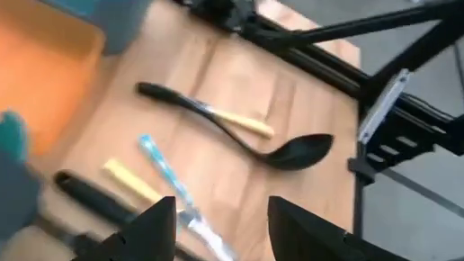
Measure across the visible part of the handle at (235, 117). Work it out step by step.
True span ≈ 12.1 cm
Opposite edges: (210, 107), (274, 134)
Span in pixels = √((274 − 210)² + (134 − 107)²) = 69 px
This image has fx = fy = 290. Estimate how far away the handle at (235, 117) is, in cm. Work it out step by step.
Distance from the camera = focal length × true span / span in pixels = 290 × 12.1 / 69 = 50.9 cm
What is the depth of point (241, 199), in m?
0.44
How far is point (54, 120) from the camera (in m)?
0.39
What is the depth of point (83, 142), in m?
0.40
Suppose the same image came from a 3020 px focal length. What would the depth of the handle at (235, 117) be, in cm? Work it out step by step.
Distance from the camera = focal length × true span / span in pixels = 3020 × 12.1 / 69 = 529.6 cm
